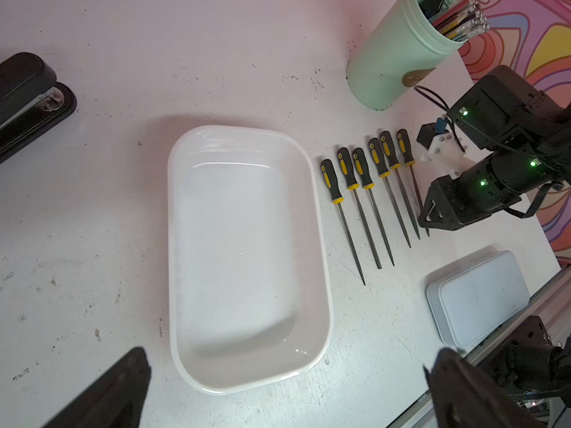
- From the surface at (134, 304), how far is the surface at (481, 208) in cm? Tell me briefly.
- Close to 42.8 cm.
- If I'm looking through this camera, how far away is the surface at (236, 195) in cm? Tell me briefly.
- Close to 37.5 cm.
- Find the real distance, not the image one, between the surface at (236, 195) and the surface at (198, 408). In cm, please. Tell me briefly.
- About 21.9 cm.
